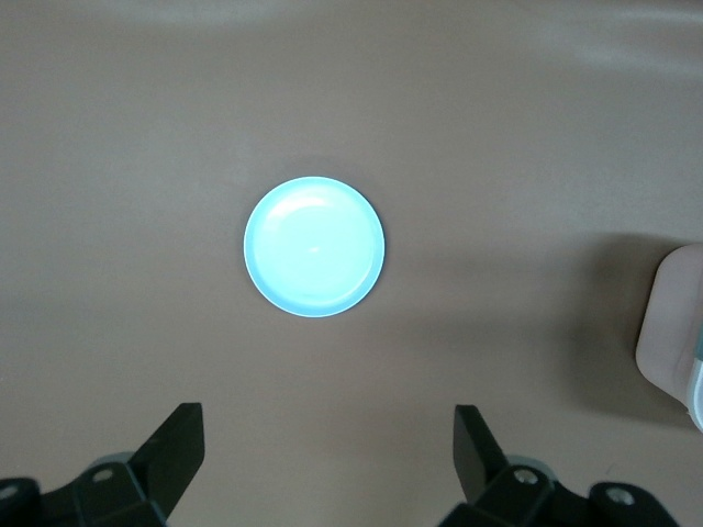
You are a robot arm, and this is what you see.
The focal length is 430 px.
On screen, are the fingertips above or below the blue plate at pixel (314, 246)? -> In the photo, the fingertips are below the blue plate at pixel (314, 246).
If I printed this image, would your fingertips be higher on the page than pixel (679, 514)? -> Yes.
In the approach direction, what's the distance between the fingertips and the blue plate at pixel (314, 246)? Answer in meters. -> That'd be 0.418 meters.
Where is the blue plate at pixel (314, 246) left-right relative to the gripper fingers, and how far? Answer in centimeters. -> 4.5 centimeters left.
